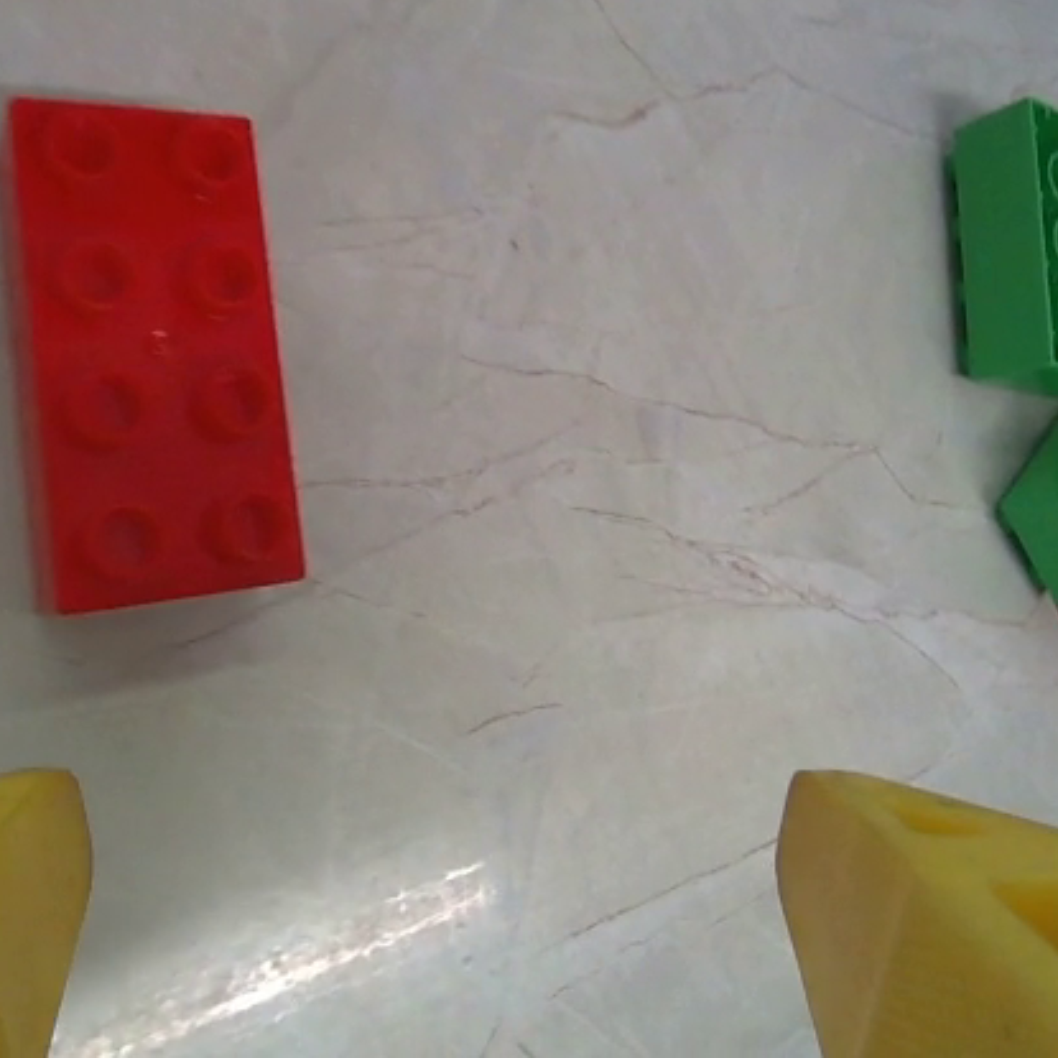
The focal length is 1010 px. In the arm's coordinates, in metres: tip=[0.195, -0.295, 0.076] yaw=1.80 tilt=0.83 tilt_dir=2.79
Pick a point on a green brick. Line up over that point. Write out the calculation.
Green brick: at (1041, 281)
Where the gripper would land: (223, 773)
Error right in the picture: about 0.171 m
Error up in the picture: about 0.097 m
Picture right, in the arm's axes = (cos(yaw), sin(yaw)) = (cos(1.80), sin(1.80)) = (-0.227, 0.974)
Picture up, in the arm's axes = (-sin(yaw), cos(yaw)) = (-0.974, -0.227)
Move = error right * picture right + error up * picture up = 0.171 * (-0.227, 0.974) + 0.097 * (-0.974, -0.227) = (-0.133, 0.145) m
Goal = tip + move = (0.195, -0.295) + (-0.133, 0.145) = (0.062, -0.150) m
Distance to move = sqrt((-0.133)^2 + 0.145^2) = 0.197 m
Already lined up (within 0.02 m)? 0.197 >= 0.02, so no
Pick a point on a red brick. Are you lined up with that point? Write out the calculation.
Red brick: at (149, 353)
Where the gripper would land: (223, 773)
Error right in the picture: about -0.020 m
Error up in the picture: about 0.053 m
Picture right, in the arm's axes = (cos(yaw), sin(yaw)) = (cos(1.80), sin(1.80)) = (-0.227, 0.974)
Picture up, in the arm's axes = (-sin(yaw), cos(yaw)) = (-0.974, -0.227)
Move = error right * picture right + error up * picture up = -0.020 * (-0.227, 0.974) + 0.053 * (-0.974, -0.227) = (-0.047, -0.032) m
Goal = tip + move = (0.195, -0.295) + (-0.047, -0.032) = (0.148, -0.327) m
Distance to move = sqrt((-0.047)^2 + (-0.032)^2) = 0.057 m
Lined up (within 0.02 m)? 0.057 >= 0.02, so no
